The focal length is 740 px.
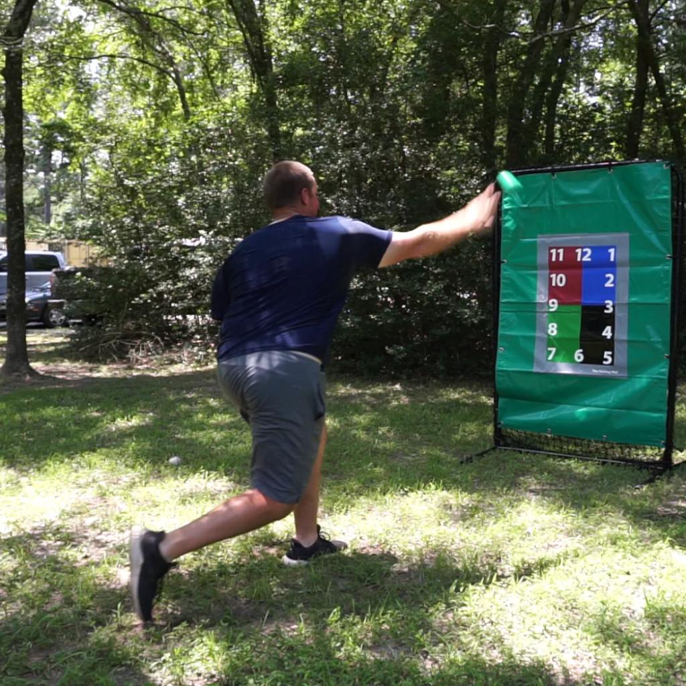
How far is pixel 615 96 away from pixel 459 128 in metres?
2.40

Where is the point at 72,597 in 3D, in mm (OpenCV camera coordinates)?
(-1234, 1158, 3379)

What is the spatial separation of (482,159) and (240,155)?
3.77 m

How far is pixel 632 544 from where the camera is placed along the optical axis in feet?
12.8

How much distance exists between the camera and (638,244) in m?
5.29

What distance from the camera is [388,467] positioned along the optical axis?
5500 mm

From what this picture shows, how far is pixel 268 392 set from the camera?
10.3 ft

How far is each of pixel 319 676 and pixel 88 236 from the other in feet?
37.8

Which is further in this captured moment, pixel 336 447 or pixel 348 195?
pixel 348 195

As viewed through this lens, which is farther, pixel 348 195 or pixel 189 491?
pixel 348 195

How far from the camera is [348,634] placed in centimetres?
300

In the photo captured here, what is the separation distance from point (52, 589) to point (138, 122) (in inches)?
689

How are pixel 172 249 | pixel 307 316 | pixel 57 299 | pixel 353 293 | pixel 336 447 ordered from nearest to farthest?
1. pixel 307 316
2. pixel 336 447
3. pixel 353 293
4. pixel 172 249
5. pixel 57 299

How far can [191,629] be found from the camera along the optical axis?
3.06m

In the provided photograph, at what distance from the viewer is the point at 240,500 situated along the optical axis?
10.2ft

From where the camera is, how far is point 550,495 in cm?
488

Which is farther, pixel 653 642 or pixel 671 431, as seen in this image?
pixel 671 431

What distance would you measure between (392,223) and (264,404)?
640 cm

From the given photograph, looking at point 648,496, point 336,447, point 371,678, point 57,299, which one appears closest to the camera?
point 371,678

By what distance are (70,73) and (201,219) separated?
474cm

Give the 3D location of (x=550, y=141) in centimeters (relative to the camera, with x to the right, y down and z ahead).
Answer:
(271, -264, 970)

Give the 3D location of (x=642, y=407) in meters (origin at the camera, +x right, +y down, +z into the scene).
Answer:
(2.15, 0.46, 5.33)

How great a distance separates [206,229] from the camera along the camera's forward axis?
11711 millimetres
